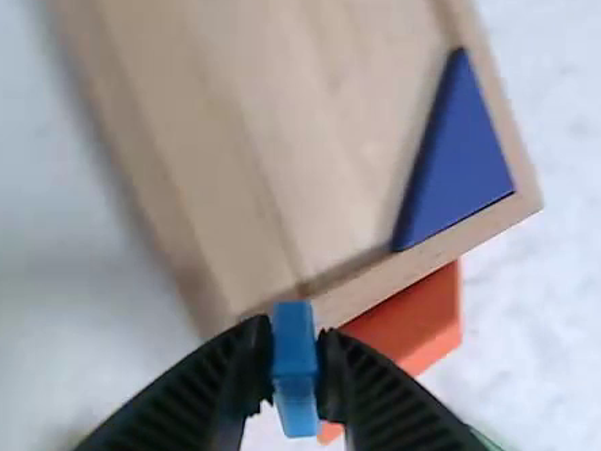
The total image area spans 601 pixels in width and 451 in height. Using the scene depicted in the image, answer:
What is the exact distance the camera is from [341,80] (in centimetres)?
17.5

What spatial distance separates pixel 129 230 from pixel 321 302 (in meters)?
0.052

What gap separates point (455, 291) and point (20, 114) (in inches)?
4.92

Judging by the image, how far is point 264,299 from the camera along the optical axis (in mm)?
159

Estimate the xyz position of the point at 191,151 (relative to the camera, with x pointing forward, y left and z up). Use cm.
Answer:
(15.6, 2.8, 1.9)

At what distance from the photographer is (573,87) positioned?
21.7 cm

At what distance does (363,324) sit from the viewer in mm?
169

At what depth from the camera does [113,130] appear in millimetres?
149

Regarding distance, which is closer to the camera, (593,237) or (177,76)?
(177,76)

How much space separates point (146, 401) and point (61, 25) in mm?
97

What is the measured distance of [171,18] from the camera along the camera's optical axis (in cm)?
15.8

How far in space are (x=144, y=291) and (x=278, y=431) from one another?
5.1 cm

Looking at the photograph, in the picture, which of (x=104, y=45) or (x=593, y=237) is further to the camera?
(x=593, y=237)

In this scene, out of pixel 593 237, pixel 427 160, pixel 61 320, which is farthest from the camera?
pixel 593 237

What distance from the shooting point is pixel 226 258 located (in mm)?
157

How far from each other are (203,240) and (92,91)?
0.044 meters

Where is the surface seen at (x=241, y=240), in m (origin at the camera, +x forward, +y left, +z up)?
(0.159, 0.015, -0.004)

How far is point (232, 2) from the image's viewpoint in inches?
6.47

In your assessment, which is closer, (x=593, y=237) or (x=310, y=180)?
(x=310, y=180)

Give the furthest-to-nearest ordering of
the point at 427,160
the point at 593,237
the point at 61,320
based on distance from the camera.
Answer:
the point at 593,237 → the point at 427,160 → the point at 61,320

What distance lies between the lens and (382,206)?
0.177 metres

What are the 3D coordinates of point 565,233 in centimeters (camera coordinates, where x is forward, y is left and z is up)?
(20.8, -9.1, -0.3)

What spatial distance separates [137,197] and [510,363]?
0.415 feet
